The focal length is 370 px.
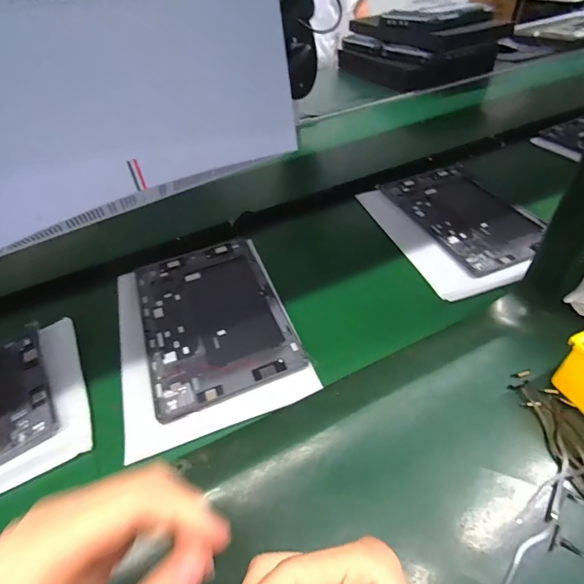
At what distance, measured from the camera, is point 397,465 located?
336mm

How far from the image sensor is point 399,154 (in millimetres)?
878

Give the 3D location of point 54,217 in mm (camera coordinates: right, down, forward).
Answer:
(-270, -85, 424)

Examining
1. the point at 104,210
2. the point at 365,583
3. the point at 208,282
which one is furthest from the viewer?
the point at 208,282

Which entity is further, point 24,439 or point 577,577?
point 24,439

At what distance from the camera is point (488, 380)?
1.217 ft

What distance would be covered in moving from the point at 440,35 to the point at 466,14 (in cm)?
10.2

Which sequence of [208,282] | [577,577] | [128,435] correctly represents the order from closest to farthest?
[577,577] < [128,435] < [208,282]

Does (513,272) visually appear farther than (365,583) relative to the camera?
Yes

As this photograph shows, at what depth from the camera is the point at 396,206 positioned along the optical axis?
1.981 feet

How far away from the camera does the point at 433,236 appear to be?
1.794ft

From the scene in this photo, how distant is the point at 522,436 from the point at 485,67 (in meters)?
1.065

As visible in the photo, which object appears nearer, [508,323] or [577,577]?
[577,577]

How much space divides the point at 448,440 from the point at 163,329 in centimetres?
34.0

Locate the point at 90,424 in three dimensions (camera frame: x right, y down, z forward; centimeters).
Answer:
(-20.7, 13.6, 38.2)

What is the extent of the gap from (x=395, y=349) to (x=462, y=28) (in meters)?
0.960

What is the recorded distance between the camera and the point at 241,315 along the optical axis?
1.536 feet

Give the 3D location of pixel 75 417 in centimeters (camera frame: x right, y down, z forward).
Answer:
(-22.3, 12.9, 38.5)

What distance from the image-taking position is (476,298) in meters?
0.445

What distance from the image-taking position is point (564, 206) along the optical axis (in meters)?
0.352

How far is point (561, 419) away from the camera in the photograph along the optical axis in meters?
0.341

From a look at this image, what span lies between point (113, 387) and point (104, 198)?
0.774 feet

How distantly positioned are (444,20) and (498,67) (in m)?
0.283
